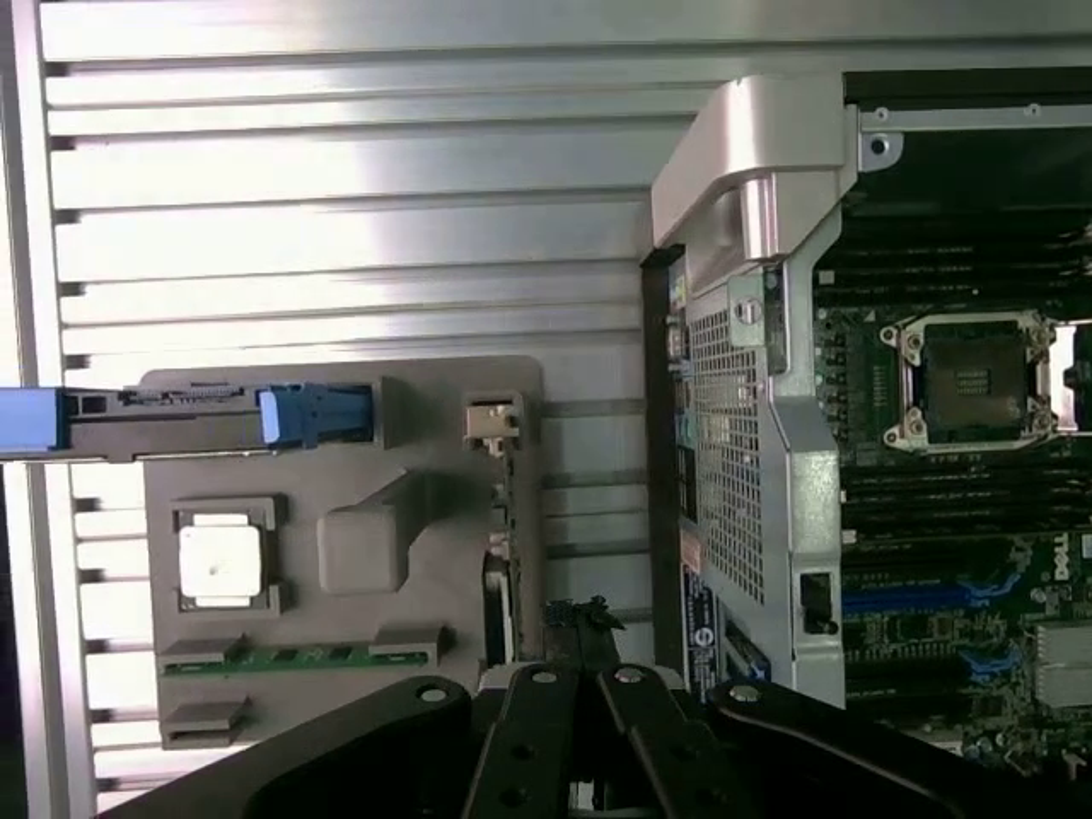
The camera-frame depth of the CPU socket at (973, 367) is thirty-six centimetres.
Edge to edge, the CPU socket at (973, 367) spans eight centimetres.
